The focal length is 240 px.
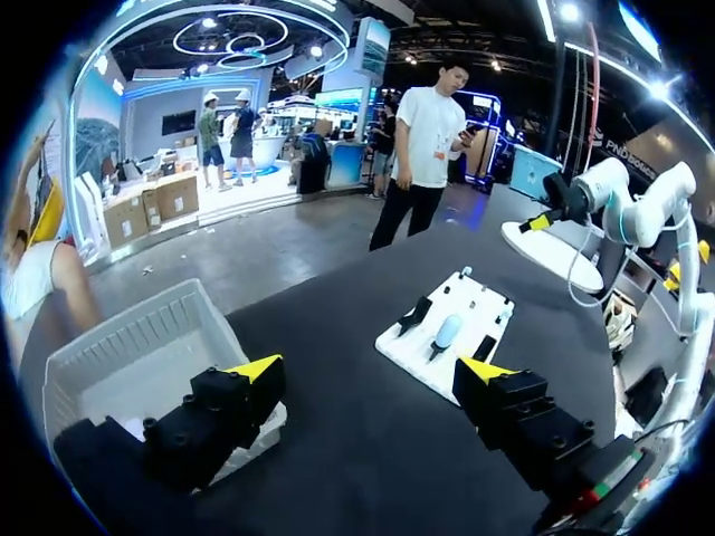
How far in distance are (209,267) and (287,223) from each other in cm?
101.7

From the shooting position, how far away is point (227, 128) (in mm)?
2990

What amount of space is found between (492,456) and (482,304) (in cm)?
29.8

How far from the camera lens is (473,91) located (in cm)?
386.6

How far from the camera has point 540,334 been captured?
14.57 inches

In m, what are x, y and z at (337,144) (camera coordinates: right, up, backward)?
(-0.402, 1.710, -2.778)

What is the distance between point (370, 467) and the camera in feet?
0.573

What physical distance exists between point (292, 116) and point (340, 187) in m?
2.273

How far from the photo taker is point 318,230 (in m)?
2.296

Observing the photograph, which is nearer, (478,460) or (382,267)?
(478,460)

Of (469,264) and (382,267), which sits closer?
(382,267)

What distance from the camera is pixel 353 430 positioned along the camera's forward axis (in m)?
0.209

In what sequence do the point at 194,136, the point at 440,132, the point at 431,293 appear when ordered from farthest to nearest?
the point at 194,136, the point at 440,132, the point at 431,293

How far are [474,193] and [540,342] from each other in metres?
4.648

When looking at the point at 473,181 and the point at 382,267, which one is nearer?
the point at 382,267

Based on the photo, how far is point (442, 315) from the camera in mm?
383

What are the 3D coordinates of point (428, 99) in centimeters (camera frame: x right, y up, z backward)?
(32.4, 93.5, -98.6)

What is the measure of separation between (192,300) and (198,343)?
2.41 inches

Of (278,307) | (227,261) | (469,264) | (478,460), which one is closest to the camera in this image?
(478,460)

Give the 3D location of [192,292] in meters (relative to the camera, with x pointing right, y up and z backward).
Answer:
(-0.242, -0.026, -0.258)

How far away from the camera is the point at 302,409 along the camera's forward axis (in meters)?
0.220

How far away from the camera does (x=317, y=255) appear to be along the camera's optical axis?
190.6 cm

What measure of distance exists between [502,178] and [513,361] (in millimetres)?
5339
